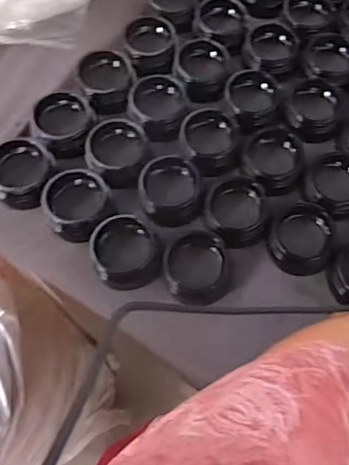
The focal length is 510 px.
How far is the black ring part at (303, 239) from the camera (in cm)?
49.1
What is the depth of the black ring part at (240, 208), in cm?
49.7
